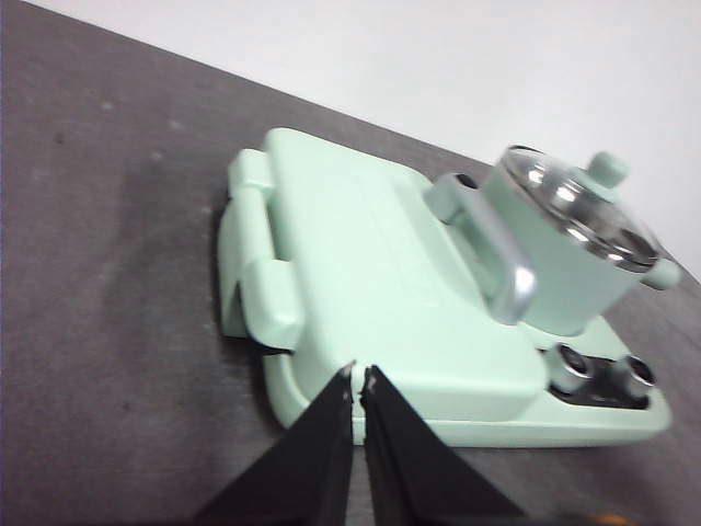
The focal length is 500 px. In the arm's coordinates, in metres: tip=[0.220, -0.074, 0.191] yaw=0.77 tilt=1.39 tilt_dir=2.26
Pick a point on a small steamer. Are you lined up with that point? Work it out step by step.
Small steamer: at (558, 279)
Where the gripper would land if lowered straight down: below the image
Gap right in the image ≈ 0.192 m
Gap up in the image ≈ 0.234 m
Image right, in the arm's axes = (cos(yaw), sin(yaw)) = (cos(0.77), sin(0.77)) = (0.718, 0.696)
Image up, in the arm's axes = (-sin(yaw), cos(yaw)) = (-0.696, 0.718)
Move = gap right × image right + gap up × image up = 0.192 × (0.718, 0.696) + 0.234 × (-0.696, 0.718) = (-0.025, 0.302) m
Goal = tip + move = (0.220, -0.074) + (-0.025, 0.302) = (0.195, 0.228) m
Length of the move = √((-0.025)² + 0.302²) = 0.303 m
Lined up (within 0.02 m)? 0.303 ≥ 0.02, so no
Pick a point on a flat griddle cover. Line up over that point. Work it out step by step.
Flat griddle cover: at (374, 273)
Where the gripper would land if lowered straight down: below the image
Gap right in the image ≈ 0.040 m
Gap up in the image ≈ 0.169 m
Image right, in the arm's axes = (cos(yaw), sin(yaw)) = (cos(0.77), sin(0.77)) = (0.718, 0.696)
Image up, in the arm's axes = (-sin(yaw), cos(yaw)) = (-0.696, 0.718)
Move = gap right × image right + gap up × image up = 0.040 × (0.718, 0.696) + 0.169 × (-0.696, 0.718) = (-0.089, 0.149) m
Goal = tip + move = (0.220, -0.074) + (-0.089, 0.149) = (0.131, 0.075) m
Length of the move = √((-0.089)² + 0.149²) = 0.174 m
Lined up to begin with (within 0.02 m)? 0.174 ≥ 0.02, so no
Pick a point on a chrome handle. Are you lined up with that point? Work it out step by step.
Chrome handle: at (507, 248)
Where the gripper would land if lowered straight down: below the image
Gap right in the image ≈ 0.123 m
Gap up in the image ≈ 0.200 m
Image right, in the arm's axes = (cos(yaw), sin(yaw)) = (cos(0.77), sin(0.77)) = (0.718, 0.696)
Image up, in the arm's axes = (-sin(yaw), cos(yaw)) = (-0.696, 0.718)
Move = gap right × image right + gap up × image up = 0.123 × (0.718, 0.696) + 0.200 × (-0.696, 0.718) = (-0.051, 0.229) m
Goal = tip + move = (0.220, -0.074) + (-0.051, 0.229) = (0.169, 0.155) m
Length of the move = √((-0.051)² + 0.229²) = 0.235 m
Lined up (within 0.02 m)? 0.235 ≥ 0.02, so no
